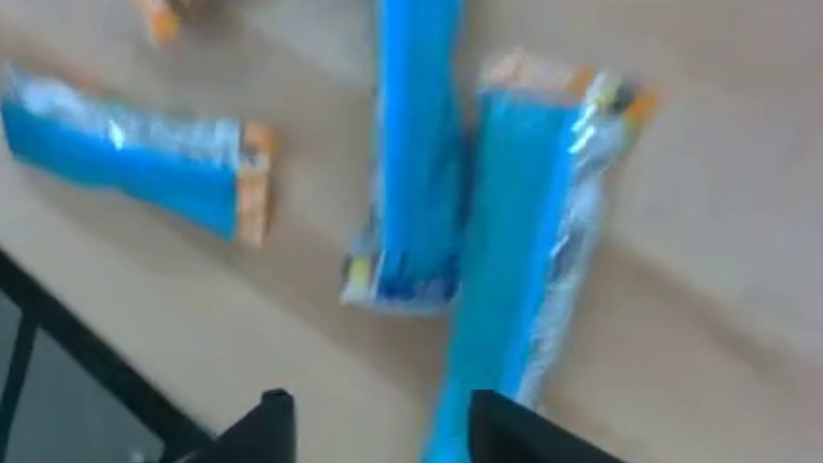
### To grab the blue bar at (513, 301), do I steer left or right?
right

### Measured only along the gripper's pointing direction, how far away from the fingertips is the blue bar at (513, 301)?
0.051 m

